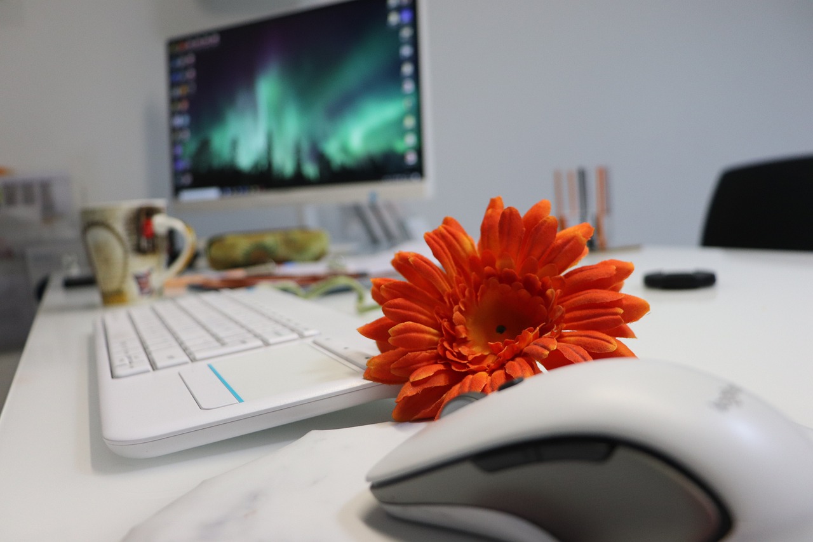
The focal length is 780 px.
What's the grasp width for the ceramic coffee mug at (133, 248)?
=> about 0.100 m
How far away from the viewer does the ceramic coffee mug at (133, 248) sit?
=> about 0.735 m
